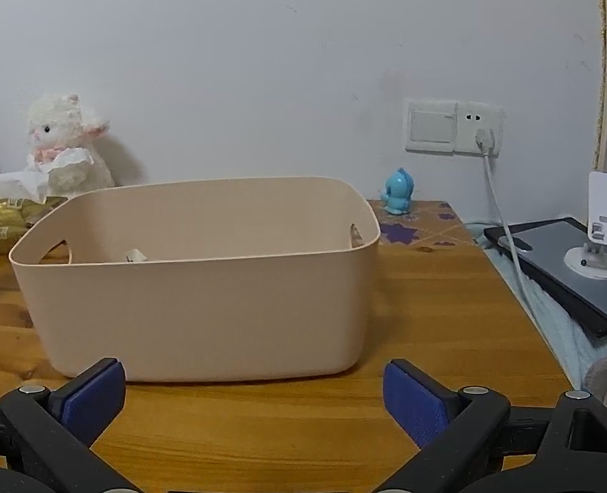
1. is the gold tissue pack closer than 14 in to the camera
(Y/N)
N
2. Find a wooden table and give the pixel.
(439, 313)
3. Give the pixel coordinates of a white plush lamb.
(64, 144)
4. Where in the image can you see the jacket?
no jacket in view
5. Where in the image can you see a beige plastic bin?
(202, 307)
